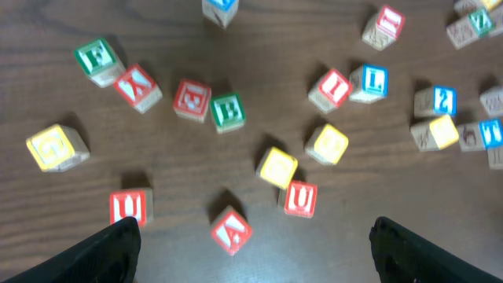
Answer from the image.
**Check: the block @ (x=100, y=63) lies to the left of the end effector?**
yes

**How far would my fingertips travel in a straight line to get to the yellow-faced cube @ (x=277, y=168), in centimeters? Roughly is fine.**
around 16 centimeters

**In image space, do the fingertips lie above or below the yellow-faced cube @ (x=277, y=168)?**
below

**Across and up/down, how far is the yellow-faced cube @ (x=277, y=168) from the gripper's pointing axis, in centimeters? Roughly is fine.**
2 centimeters right, 6 centimeters down

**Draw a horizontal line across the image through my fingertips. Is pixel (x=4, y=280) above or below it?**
below

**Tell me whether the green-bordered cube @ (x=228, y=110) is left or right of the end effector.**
left

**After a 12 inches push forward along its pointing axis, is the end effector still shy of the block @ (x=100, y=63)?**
no

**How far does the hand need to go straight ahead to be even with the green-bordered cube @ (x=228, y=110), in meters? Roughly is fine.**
around 0.17 meters

